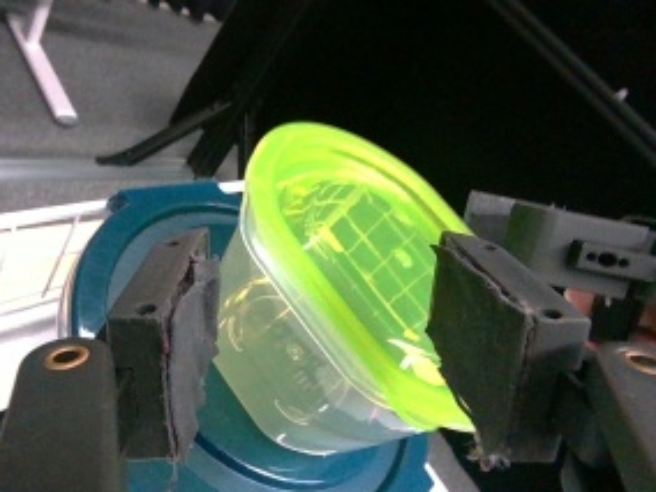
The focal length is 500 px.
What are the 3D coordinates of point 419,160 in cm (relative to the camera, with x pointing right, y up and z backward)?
(22.1, 21.0, -127.0)

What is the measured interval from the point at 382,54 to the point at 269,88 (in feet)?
1.13

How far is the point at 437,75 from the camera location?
1211mm

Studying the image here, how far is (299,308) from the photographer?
113 mm

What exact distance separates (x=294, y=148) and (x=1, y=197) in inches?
47.55

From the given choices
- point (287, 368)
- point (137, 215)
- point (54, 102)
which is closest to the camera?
point (287, 368)

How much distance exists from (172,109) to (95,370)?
194.7 cm

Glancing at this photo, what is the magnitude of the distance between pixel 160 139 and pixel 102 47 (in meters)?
0.73

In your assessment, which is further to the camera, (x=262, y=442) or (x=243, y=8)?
(x=243, y=8)

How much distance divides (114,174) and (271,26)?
0.60 meters

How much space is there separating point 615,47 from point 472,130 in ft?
0.98

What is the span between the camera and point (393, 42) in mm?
1252

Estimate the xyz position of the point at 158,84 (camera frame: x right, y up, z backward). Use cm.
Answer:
(-66.5, 63.3, -191.2)

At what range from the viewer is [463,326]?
9.6 cm

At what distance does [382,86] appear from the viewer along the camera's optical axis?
4.234ft

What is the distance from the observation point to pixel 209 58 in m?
1.41

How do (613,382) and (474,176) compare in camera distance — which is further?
(474,176)

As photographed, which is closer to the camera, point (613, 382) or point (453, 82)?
point (613, 382)

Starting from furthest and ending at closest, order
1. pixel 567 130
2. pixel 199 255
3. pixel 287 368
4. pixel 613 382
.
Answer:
pixel 567 130 > pixel 287 368 > pixel 199 255 > pixel 613 382

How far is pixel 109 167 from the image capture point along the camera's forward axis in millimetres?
1388

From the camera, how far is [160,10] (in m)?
2.35

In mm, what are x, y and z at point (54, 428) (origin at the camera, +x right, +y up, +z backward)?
(-31, -21, -54)

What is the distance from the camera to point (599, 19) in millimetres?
1035
